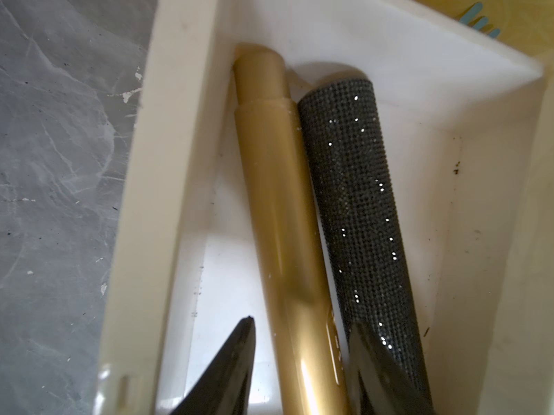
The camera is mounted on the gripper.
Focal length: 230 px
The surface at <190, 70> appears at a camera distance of 6.3 cm.
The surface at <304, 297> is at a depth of 10.1 cm.
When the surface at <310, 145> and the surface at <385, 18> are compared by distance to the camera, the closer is the surface at <385, 18>.
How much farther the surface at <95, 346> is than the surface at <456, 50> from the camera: 17.9 cm.
